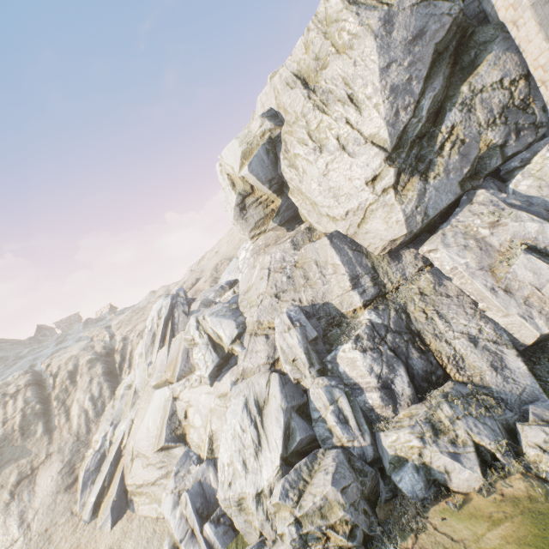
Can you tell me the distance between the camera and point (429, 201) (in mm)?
13797

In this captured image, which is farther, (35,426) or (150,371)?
(35,426)

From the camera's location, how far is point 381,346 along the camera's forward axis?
13258mm

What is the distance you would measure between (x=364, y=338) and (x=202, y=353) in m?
11.0

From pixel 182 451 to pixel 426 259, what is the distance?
18263mm

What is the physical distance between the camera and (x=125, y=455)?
1950 centimetres

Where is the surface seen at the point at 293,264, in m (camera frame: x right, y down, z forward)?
(1.32, -0.67, 18.73)

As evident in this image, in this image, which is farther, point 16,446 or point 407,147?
point 16,446

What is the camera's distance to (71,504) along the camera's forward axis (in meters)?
18.9

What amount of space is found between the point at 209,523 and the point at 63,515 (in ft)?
42.6

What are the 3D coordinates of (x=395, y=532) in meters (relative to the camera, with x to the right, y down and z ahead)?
(3.93, 8.35, 8.89)

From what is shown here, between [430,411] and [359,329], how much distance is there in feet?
14.5

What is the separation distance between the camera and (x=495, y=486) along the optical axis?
8.53m

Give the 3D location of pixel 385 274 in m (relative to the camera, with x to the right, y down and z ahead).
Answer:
(6.21, -0.02, 15.34)

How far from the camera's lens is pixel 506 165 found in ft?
47.1

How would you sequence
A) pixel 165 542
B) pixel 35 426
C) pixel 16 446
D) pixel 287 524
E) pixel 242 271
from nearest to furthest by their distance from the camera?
pixel 287 524
pixel 165 542
pixel 242 271
pixel 16 446
pixel 35 426

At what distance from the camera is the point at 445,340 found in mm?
12734

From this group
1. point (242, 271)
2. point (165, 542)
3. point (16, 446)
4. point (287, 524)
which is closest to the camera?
point (287, 524)

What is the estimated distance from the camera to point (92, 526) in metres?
17.0

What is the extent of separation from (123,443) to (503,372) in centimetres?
2448

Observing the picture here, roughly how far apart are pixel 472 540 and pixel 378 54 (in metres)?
19.1

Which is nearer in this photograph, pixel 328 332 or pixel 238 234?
pixel 328 332

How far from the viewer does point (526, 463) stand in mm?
8562
